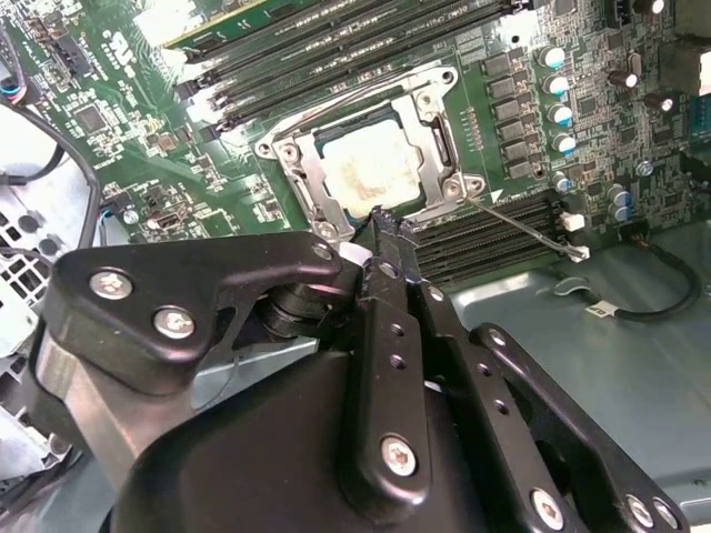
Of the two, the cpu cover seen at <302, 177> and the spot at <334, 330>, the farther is the cpu cover seen at <302, 177>.
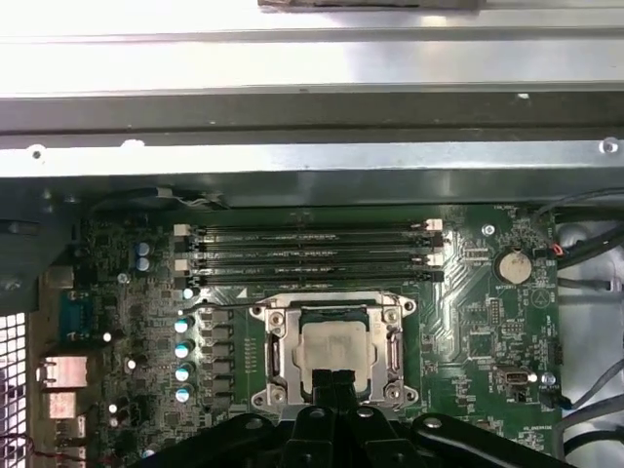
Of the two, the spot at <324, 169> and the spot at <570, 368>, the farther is the spot at <570, 368>.
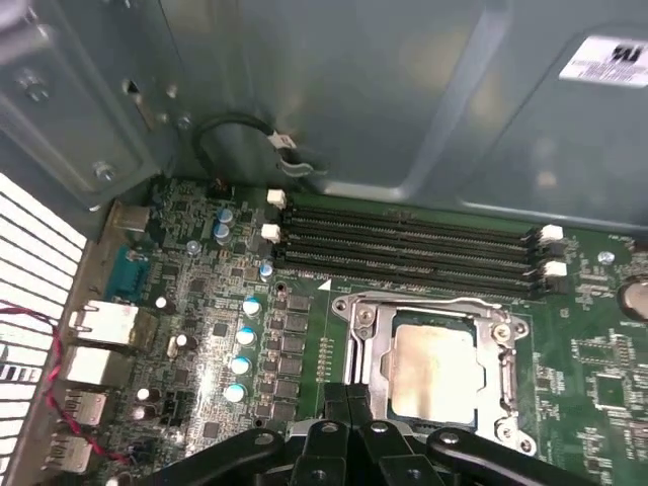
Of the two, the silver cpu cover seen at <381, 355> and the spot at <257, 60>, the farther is the silver cpu cover seen at <381, 355>.
